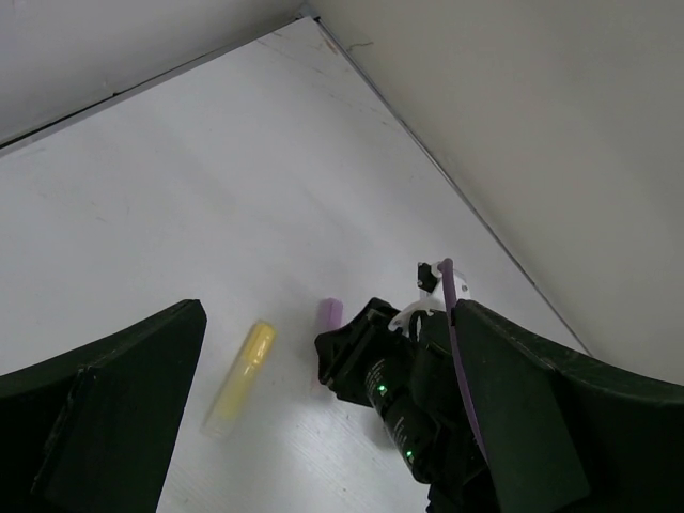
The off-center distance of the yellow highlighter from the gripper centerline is 11 centimeters left.
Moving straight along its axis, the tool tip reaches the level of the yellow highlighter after 6 centimeters.
